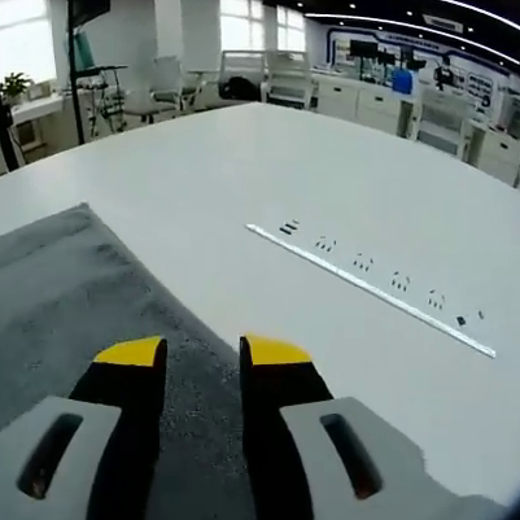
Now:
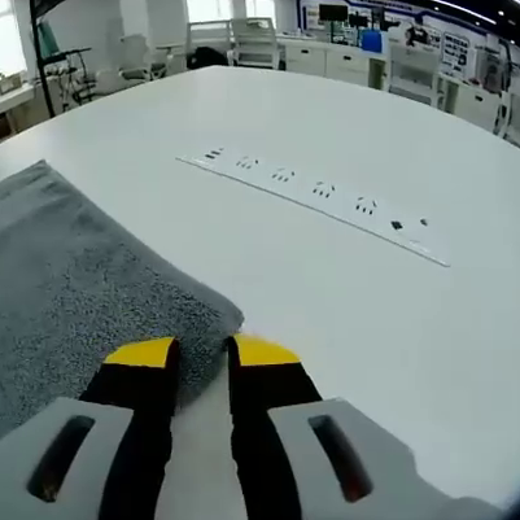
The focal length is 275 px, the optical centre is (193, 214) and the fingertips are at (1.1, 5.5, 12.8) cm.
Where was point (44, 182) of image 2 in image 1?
[86, 235]
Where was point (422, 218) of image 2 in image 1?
[478, 310]
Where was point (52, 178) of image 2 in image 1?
[95, 231]
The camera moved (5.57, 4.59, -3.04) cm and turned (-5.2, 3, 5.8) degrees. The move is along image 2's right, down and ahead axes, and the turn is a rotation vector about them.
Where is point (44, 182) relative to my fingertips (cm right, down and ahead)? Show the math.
In image 1: (86, 235)
Lens distortion: too large to triangulate
Estimated depth ≈ 28.1 cm
Right of the camera ≈ -17.0 cm
Down from the camera ≈ -3.7 cm
Offset = (right, down, depth) - fingertips = (-17.0, -3.7, 28.1) - (1.1, 5.5, 12.8) = (-18.1, -9.2, 15.3) cm
Would the fingertips close on that exact spot? no
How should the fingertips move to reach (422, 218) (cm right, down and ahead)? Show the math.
In image 1: (478, 310)
Lens distortion: too large to triangulate
Estimated depth ≈ 18.0 cm
Right of the camera ≈ 20.3 cm
Down from the camera ≈ 0.3 cm
Offset = (right, down, depth) - fingertips = (20.3, 0.3, 18.0) - (1.1, 5.5, 12.8) = (19.2, -5.2, 5.2) cm
Would the fingertips close on that exact spot? no
